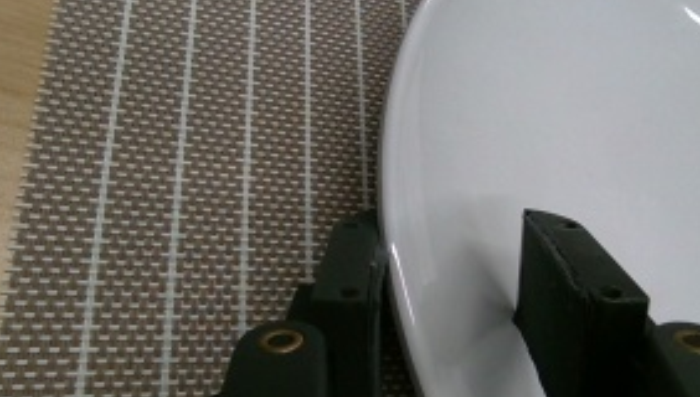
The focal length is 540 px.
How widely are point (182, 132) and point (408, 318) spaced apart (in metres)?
0.061

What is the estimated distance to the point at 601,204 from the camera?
0.129m

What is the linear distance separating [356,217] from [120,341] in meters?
0.045

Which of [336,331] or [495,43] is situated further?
[495,43]

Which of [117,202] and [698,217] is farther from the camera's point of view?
[698,217]

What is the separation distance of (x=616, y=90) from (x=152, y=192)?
4.86 inches

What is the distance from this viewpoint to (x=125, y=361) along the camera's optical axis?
9.4cm

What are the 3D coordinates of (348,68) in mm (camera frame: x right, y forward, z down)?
(0, 130, -31)

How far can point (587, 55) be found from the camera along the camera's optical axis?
0.472 ft

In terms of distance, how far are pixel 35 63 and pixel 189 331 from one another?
2.32 inches

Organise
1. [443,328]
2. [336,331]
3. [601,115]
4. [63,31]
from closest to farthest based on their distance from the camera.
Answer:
[336,331], [443,328], [63,31], [601,115]

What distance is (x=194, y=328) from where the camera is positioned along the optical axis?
99 millimetres

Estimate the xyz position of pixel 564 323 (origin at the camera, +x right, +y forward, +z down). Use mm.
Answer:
(30, 72, 18)

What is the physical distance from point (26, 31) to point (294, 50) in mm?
52

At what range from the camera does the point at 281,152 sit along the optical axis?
0.117 metres

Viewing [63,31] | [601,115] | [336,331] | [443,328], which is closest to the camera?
[336,331]

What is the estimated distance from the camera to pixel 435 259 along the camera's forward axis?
0.095 meters

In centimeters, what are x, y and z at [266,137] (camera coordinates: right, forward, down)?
(-1.7, 11.7, -1.3)

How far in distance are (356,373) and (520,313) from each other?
0.127 feet

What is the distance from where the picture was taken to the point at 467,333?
93 millimetres

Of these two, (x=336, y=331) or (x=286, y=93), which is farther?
(x=286, y=93)

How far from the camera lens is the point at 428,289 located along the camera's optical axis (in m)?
0.091

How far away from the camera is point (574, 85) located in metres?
0.138
